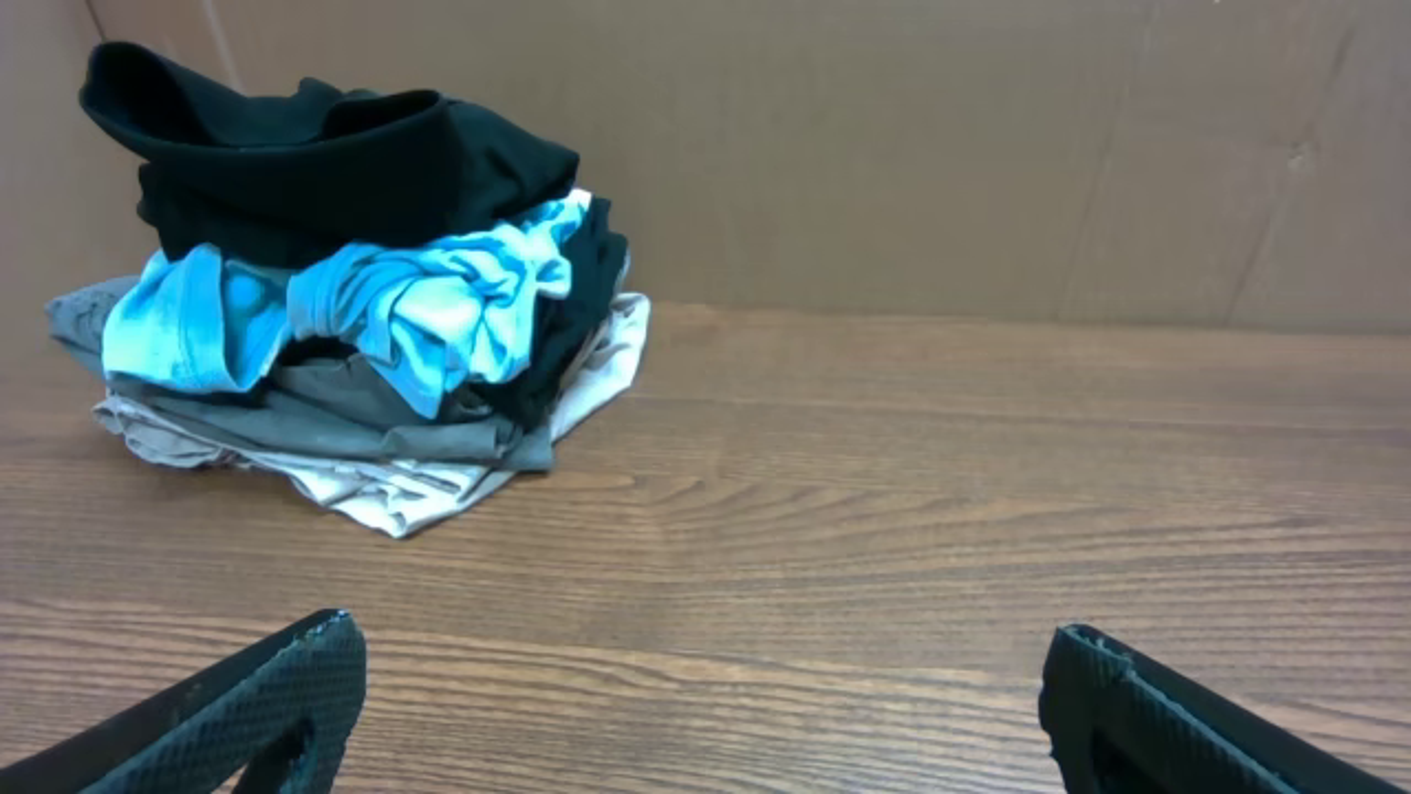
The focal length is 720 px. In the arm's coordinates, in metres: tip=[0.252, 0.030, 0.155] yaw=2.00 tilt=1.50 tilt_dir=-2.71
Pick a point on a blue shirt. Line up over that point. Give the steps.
Blue shirt: at (419, 309)
Going straight down, the gripper lands: below the image
Offset right in the image ≈ -0.136 m
Offset up in the image ≈ 0.250 m
Image right, in the arm's axes = (cos(yaw), sin(yaw)) = (cos(2.00), sin(2.00)) = (-0.416, 0.909)
Image up, in the arm's axes = (-sin(yaw), cos(yaw)) = (-0.909, -0.416)
Move = offset right * image right + offset up * image up = -0.136 * (-0.416, 0.909) + 0.250 * (-0.909, -0.416) = (-0.171, -0.228) m
Target = tip + move = (0.252, 0.030) + (-0.171, -0.228) = (0.081, -0.198) m
Distance to move = sqrt((-0.171)^2 + (-0.228)^2) = 0.285 m
Lined up already (within 0.02 m)? 0.285 >= 0.02, so no
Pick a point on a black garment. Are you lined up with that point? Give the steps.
Black garment: at (331, 153)
Going straight down, the gripper lands: below the image
Offset right in the image ≈ -0.159 m
Offset up in the image ≈ 0.243 m
Image right, in the arm's axes = (cos(yaw), sin(yaw)) = (cos(2.00), sin(2.00)) = (-0.416, 0.909)
Image up, in the arm's axes = (-sin(yaw), cos(yaw)) = (-0.909, -0.416)
Move = offset right * image right + offset up * image up = -0.159 * (-0.416, 0.909) + 0.243 * (-0.909, -0.416) = (-0.155, -0.246) m
Target = tip + move = (0.252, 0.030) + (-0.155, -0.246) = (0.097, -0.216) m
Distance to move = sqrt((-0.155)^2 + (-0.246)^2) = 0.291 m
Lined up (within 0.02 m)? 0.291 >= 0.02, so no
